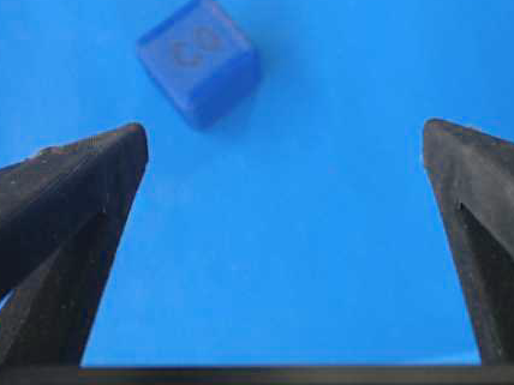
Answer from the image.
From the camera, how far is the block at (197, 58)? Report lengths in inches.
13.2
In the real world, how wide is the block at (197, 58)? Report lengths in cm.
4.3
